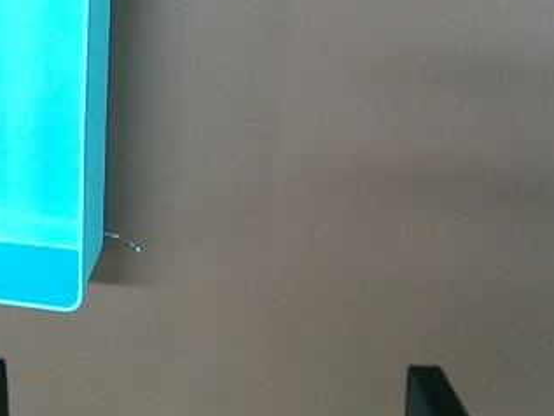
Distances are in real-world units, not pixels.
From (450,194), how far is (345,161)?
4.09 inches

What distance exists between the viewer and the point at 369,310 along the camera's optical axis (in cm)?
68.7

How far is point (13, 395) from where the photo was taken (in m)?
0.730

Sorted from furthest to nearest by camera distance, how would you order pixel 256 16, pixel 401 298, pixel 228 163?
pixel 401 298 → pixel 228 163 → pixel 256 16

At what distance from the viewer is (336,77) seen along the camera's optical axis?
1.995 ft

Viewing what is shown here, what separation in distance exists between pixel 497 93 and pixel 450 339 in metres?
0.250

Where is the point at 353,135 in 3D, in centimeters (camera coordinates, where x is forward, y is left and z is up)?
(62.6, -7.1, 6.8)

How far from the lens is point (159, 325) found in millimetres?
697

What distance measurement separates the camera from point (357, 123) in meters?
0.622

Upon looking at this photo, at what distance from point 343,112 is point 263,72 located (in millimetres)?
82

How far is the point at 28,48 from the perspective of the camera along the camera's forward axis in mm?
604

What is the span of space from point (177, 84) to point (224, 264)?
18.3cm

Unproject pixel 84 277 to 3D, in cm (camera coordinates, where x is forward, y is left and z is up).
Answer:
(58.8, 16.7, -5.9)

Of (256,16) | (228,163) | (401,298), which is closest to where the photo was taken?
(256,16)

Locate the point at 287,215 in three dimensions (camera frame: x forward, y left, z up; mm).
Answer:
(654, -10, -7)

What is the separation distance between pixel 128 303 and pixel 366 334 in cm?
24.1

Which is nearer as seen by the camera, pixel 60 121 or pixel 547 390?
pixel 60 121

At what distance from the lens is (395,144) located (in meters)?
0.628

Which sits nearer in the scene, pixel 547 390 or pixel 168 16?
pixel 168 16

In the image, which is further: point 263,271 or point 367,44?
point 263,271

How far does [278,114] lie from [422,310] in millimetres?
243

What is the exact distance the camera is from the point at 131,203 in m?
0.653

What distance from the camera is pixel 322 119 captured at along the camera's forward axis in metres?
0.622
